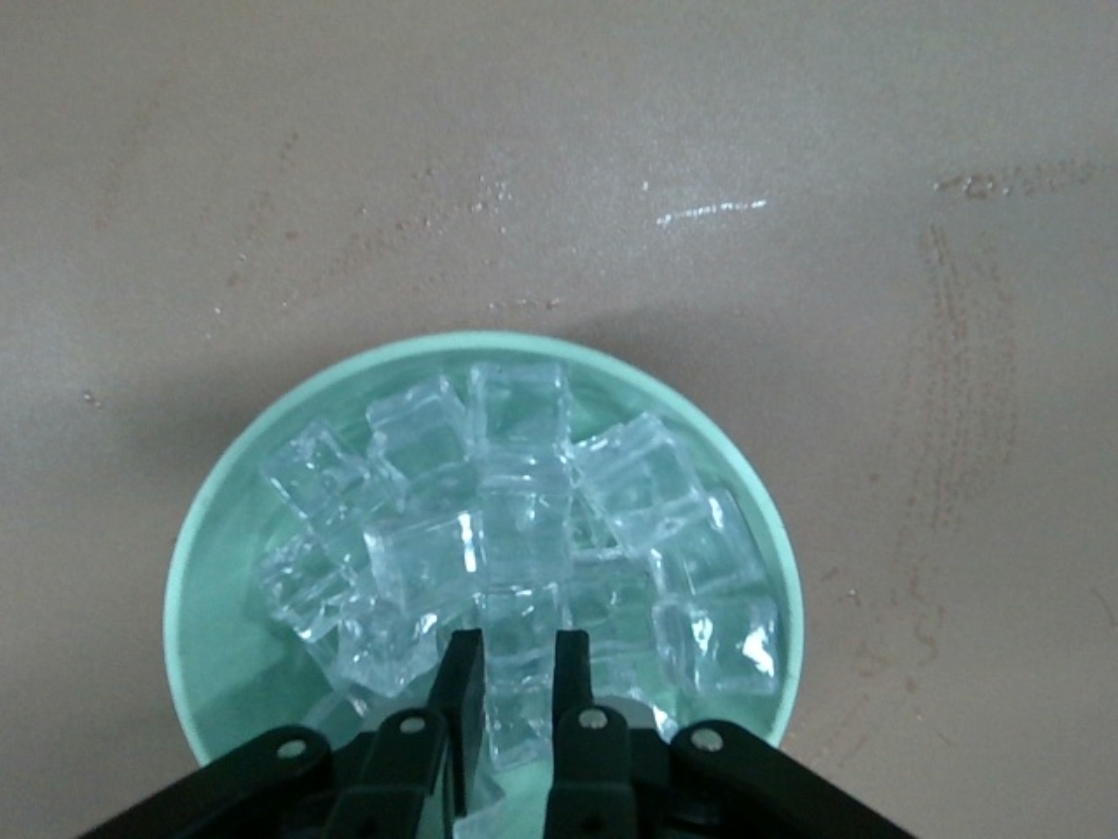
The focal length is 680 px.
the ice at (717, 642) width, estimated	27 mm.
distance the pale green round dish at (241, 677) to the ice at (717, 642)	110 mm.
